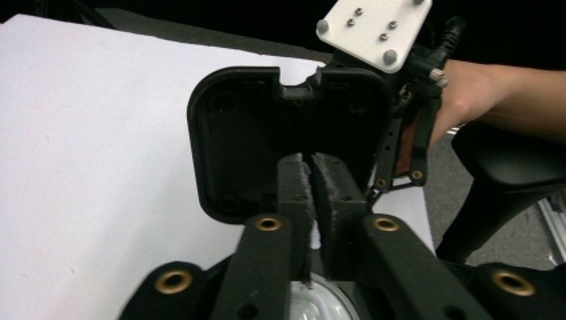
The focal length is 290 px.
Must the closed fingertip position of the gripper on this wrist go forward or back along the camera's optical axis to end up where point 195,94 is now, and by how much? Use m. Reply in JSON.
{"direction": "back", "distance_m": 0.020}

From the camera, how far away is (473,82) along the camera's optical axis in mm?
213

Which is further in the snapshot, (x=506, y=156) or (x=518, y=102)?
(x=506, y=156)

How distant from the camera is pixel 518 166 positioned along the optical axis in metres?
0.29

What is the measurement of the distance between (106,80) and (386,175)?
30.4 centimetres

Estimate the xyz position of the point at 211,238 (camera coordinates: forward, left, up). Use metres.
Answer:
(0.219, 0.053, -0.060)

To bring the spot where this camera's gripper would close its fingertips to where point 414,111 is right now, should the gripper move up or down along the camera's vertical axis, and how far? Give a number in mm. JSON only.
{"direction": "up", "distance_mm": 38}

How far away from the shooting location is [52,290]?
0.612 ft

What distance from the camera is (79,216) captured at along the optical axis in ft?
0.71

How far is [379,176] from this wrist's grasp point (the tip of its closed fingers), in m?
0.09

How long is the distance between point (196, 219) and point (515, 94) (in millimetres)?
277

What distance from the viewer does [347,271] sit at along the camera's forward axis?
0.255 ft

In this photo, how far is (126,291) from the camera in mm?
191

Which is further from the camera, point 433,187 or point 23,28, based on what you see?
point 433,187

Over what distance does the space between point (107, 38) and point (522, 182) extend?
0.49 m

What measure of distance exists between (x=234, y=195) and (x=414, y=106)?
5.44 inches

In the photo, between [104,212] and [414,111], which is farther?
[104,212]

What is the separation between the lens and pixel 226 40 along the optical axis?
147.2 centimetres

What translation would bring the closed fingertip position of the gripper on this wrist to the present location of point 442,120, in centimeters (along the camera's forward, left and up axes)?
(8.6, -10.0, 3.4)

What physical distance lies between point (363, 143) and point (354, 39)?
6.5 cm

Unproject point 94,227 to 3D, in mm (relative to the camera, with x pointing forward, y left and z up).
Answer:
(215, 140, -51)

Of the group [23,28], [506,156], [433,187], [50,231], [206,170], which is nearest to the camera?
[206,170]

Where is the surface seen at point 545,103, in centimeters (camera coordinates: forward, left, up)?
(24.6, -22.6, 4.8)

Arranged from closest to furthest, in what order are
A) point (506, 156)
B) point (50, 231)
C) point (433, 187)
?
point (50, 231)
point (506, 156)
point (433, 187)

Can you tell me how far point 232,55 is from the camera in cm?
36.5

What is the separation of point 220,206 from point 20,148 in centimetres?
24.8

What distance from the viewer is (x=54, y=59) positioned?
1.065 ft
